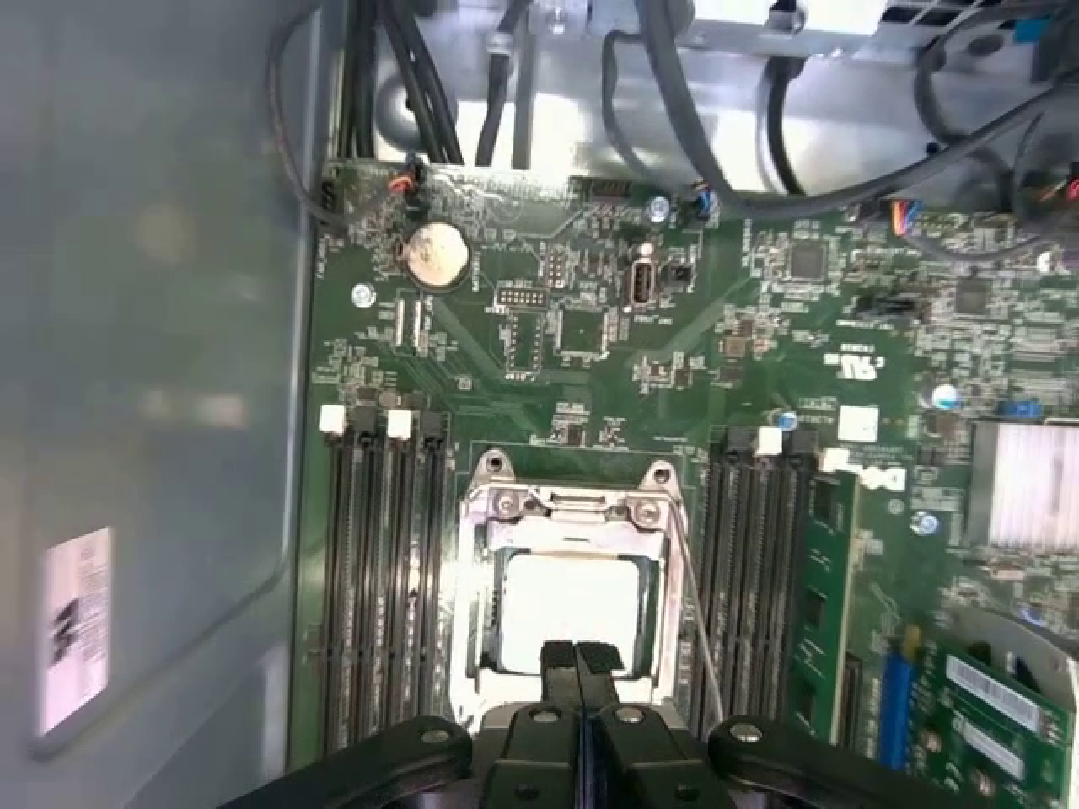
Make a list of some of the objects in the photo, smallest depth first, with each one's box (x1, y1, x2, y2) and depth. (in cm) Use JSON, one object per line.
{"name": "black cable", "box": [637, 0, 1072, 221], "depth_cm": 15.2}
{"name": "black cable", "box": [265, 0, 351, 228], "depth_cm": 17.8}
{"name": "black memory slot", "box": [351, 423, 383, 742], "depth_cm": 22.0}
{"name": "black memory slot", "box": [381, 440, 416, 726], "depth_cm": 22.0}
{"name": "black memory slot", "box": [411, 416, 447, 715], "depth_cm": 22.1}
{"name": "black memory slot", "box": [320, 433, 354, 755], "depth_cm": 22.5}
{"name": "green expansion card", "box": [290, 162, 1079, 767], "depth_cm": 22.5}
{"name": "black cable", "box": [391, 2, 464, 165], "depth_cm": 22.6}
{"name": "blue connector", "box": [877, 651, 915, 772], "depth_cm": 22.6}
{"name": "black cable", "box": [379, 0, 447, 163], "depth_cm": 22.8}
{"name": "blue connector", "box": [998, 401, 1042, 420], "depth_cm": 22.9}
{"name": "black cable", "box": [765, 57, 806, 196], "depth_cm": 22.9}
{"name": "black cable", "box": [349, 0, 378, 158], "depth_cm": 23.2}
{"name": "black cable", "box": [475, 0, 531, 167], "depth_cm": 23.3}
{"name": "black cable", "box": [600, 29, 690, 199], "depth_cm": 23.6}

